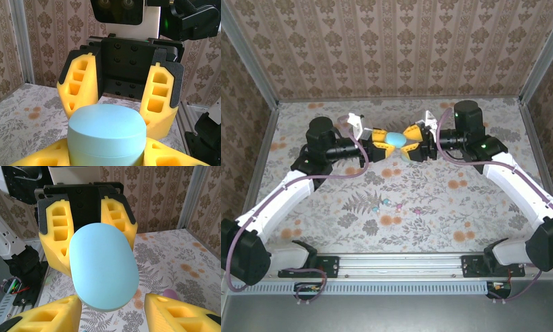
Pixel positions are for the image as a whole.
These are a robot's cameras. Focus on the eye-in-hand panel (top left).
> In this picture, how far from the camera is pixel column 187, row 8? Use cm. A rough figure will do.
Pixel column 187, row 8 sits about 20 centimetres away.
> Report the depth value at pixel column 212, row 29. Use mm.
Roughly 229 millimetres.
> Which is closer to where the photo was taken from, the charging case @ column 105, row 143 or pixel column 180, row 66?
Looks like the charging case @ column 105, row 143.
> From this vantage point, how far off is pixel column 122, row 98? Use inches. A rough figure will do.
I'd say 31 inches.
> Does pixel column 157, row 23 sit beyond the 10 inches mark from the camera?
no
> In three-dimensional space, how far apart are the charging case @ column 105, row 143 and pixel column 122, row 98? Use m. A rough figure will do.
0.72 metres or so.
